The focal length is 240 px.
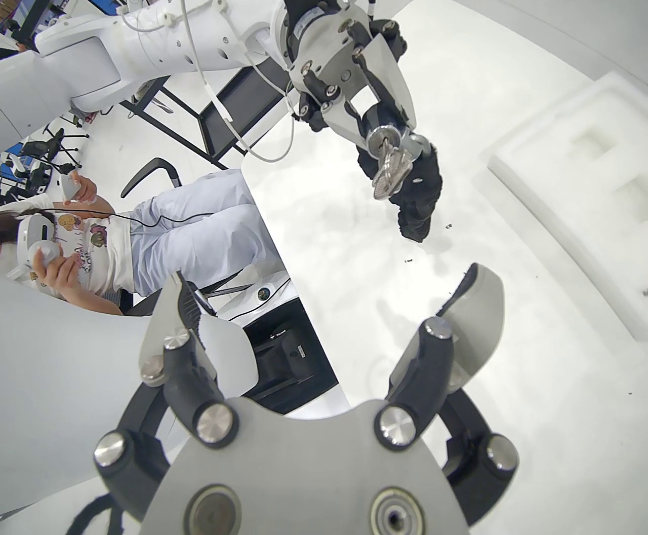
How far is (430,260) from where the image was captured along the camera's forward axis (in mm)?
391

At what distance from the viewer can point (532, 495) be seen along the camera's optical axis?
0.263 metres

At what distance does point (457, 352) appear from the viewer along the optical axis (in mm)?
80

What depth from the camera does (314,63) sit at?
18.6 centimetres

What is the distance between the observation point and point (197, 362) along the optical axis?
0.079 m

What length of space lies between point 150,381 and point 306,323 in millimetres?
804

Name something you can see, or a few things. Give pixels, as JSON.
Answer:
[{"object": "spare key", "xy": [383, 184]}]

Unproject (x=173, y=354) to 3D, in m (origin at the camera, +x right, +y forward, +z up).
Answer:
(-0.049, 0.081, -0.034)

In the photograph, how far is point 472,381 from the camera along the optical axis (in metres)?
0.329

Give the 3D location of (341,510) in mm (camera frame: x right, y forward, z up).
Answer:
(5, 46, -53)

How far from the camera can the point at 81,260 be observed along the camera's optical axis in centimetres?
67.4

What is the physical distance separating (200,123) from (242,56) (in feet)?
3.552

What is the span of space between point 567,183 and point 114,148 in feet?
12.846

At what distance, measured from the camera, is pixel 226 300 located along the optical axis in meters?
1.102

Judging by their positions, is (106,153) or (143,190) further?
(106,153)

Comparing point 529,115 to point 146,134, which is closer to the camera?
point 529,115

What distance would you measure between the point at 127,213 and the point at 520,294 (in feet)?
3.585
